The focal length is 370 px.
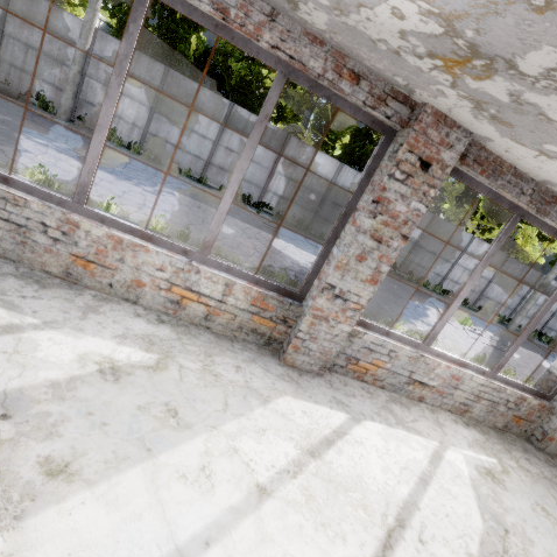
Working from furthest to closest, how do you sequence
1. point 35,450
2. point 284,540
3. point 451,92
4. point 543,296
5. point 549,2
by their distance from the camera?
point 543,296 > point 451,92 > point 284,540 > point 35,450 > point 549,2

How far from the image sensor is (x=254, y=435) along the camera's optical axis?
10.8ft

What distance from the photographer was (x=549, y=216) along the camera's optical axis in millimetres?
4243

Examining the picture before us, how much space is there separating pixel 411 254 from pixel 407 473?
18.1 metres

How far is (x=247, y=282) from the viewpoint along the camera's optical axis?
171 inches

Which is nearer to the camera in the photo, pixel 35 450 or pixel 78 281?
pixel 35 450

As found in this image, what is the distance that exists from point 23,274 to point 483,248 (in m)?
22.2

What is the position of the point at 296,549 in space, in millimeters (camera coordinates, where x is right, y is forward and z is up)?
(130, 2518, -1837)

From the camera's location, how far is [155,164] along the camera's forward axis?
53.7 ft

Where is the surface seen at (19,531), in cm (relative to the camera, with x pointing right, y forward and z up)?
(-131, 199, -129)

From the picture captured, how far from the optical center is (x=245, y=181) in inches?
717

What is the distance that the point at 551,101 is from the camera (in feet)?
6.91

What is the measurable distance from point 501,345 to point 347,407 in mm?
15561

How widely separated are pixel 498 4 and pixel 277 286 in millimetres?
3284

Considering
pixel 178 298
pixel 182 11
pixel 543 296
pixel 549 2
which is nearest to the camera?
pixel 549 2

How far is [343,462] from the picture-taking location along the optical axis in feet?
11.4

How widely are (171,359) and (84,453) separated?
126cm

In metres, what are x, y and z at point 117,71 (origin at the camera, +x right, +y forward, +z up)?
(-1.43, 3.44, 1.85)

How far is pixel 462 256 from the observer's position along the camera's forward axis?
68.3 ft

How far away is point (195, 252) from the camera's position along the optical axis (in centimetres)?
417

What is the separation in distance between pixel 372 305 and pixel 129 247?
10.1 meters

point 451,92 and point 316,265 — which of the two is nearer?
point 451,92

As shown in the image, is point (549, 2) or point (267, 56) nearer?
point (549, 2)
